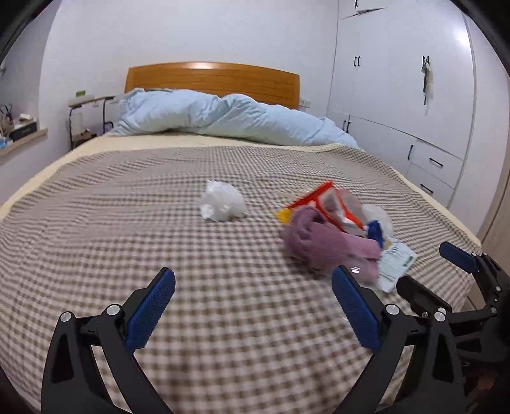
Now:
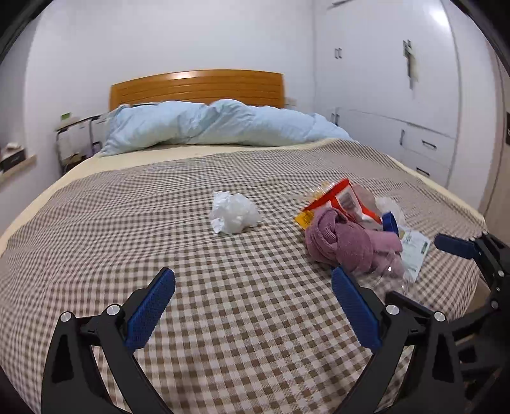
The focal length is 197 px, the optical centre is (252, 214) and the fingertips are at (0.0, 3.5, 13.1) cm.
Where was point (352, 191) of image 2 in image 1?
[336, 194]
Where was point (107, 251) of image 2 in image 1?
[102, 224]
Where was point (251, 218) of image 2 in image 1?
[237, 208]
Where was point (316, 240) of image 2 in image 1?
[290, 235]
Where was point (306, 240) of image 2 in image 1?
[284, 235]
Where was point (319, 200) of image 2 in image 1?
[304, 199]
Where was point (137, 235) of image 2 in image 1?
[132, 213]
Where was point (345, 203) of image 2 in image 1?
[327, 205]
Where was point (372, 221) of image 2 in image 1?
[355, 226]
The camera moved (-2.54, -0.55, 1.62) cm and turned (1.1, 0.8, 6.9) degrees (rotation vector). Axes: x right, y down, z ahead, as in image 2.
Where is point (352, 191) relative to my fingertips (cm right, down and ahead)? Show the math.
Same point in image 1: (336, 194)
Lens distortion: too large to triangulate
Estimated depth ≈ 22.5 cm
Right of the camera ≈ 12.7 cm
Down from the camera ≈ -2.8 cm
Offset = (right, down, depth) - fingertips = (12.7, -2.8, 22.5) - (0.0, 3.5, 13.1) = (12.7, -6.3, 9.4) cm
If I closed now, would that point be between the fingertips? no
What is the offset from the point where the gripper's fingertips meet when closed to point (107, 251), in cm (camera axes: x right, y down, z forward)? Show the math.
Same point in image 1: (102, 224)
Lens distortion: too large to triangulate
Estimated depth ≈ 23.7 cm
Right of the camera ≈ -22.1 cm
Down from the camera ≈ 5.8 cm
Offset = (right, down, depth) - fingertips = (-22.1, 5.8, 23.7) - (0.0, 3.5, 13.1) = (-22.1, 2.3, 10.6) cm
If I closed now, would that point be between the fingertips? no
